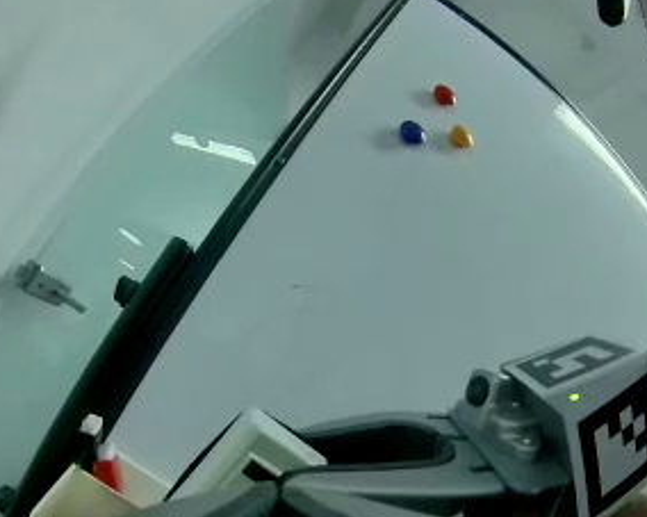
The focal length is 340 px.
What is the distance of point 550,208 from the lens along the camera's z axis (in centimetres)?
41.2

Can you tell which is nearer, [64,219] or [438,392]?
[438,392]

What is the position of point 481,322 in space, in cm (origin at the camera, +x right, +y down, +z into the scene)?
(15.5, 5.8, 32.3)

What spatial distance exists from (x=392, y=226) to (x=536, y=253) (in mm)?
191

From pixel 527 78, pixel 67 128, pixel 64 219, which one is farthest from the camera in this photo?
pixel 64 219

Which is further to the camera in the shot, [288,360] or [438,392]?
[438,392]

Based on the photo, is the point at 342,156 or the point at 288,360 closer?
the point at 288,360

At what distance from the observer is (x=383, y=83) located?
1.250 feet

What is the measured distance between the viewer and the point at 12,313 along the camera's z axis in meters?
0.626

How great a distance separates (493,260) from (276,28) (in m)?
1.425

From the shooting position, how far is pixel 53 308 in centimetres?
71.7

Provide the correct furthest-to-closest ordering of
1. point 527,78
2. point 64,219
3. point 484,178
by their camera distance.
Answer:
point 64,219, point 527,78, point 484,178

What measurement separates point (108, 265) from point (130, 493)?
80.9cm

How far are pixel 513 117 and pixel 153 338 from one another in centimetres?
50.8

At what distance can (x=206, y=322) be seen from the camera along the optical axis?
24.5 centimetres

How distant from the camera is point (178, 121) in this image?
1.026 metres

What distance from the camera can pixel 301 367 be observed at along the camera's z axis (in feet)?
0.840

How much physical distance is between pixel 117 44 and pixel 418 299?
75.7cm

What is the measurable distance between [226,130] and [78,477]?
1.231 metres

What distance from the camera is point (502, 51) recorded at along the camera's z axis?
50.0 centimetres

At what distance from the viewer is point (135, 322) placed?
8.60 inches

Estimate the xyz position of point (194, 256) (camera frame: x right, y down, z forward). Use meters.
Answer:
(-0.098, -0.003, 0.254)

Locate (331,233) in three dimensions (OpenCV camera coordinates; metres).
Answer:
(0.007, -0.022, 0.300)
